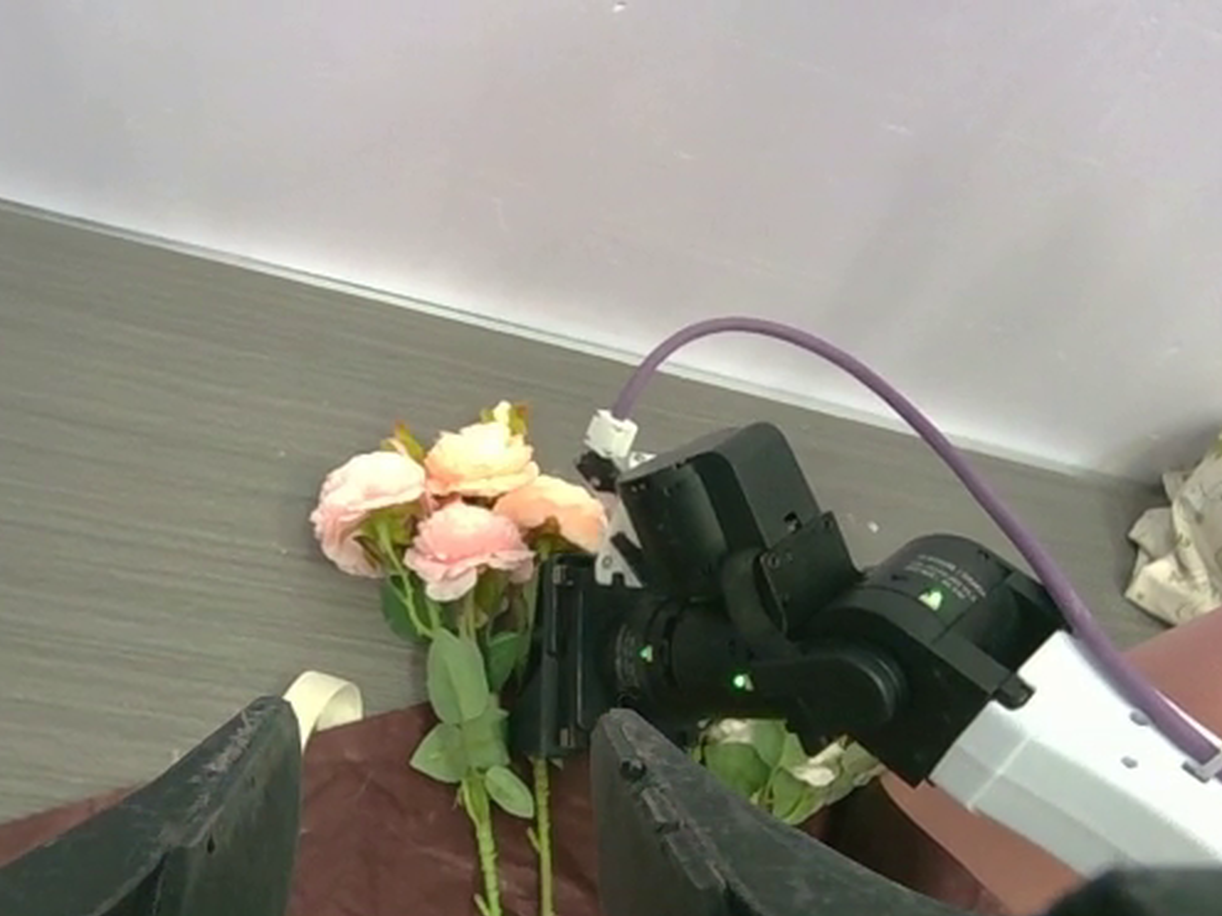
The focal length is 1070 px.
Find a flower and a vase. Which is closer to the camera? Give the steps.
Flower: at (470, 541), depth ≈ 59.4 cm
Vase: at (1203, 660), depth ≈ 42.9 cm
Compare the depths: 42.9 < 59.4
Closer to the camera: vase
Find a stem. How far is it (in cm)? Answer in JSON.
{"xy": [485, 816], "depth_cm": 55.6}
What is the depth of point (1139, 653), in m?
0.471
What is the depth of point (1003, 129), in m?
0.666
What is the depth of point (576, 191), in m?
0.710
